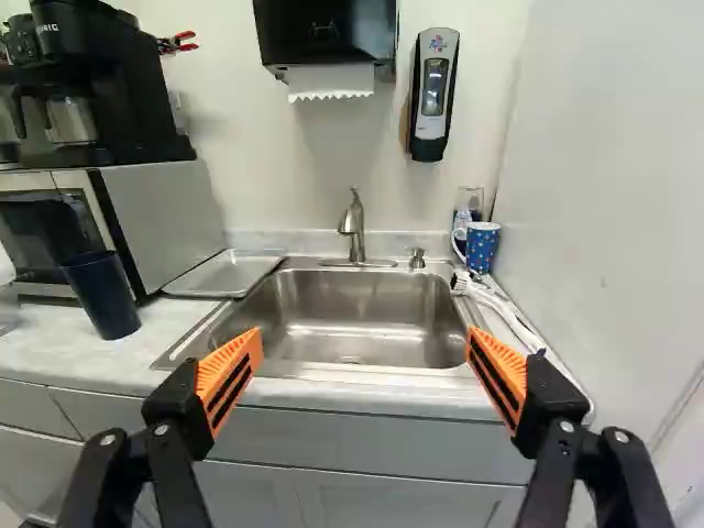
> Tell me the actual length of the tapered navy cup.
About 18.2 cm.
> Find the distance between the tapered navy cup and the shallow metal tray.
About 32.5 cm.
> Please identify which of the shallow metal tray and the tapered navy cup is nearest the camera.
The tapered navy cup.
